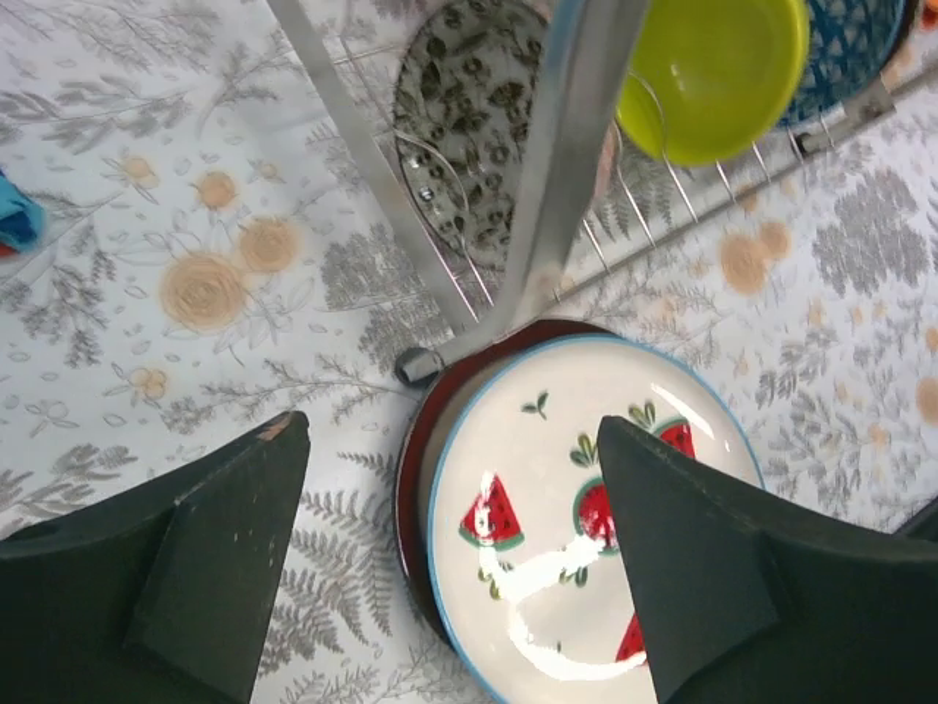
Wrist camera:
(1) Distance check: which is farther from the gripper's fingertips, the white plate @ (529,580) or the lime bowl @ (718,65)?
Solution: The lime bowl
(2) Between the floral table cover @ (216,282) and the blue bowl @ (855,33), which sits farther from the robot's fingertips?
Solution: The blue bowl
